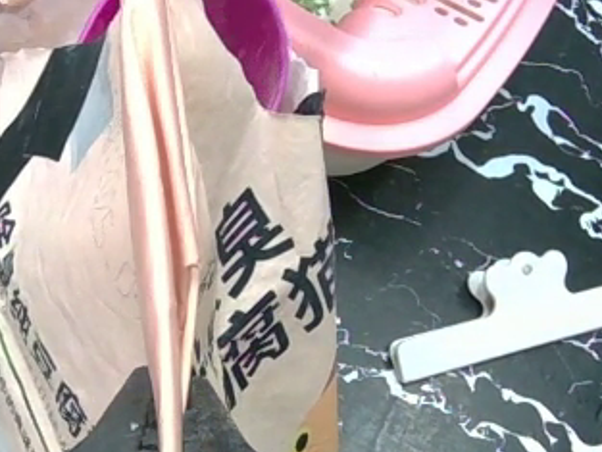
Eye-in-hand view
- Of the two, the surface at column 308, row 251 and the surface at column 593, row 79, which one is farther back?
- The surface at column 593, row 79.
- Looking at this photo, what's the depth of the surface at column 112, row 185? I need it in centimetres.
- Around 17.1 centimeters.
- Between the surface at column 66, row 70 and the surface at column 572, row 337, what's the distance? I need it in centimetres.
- Around 31.9 centimeters.
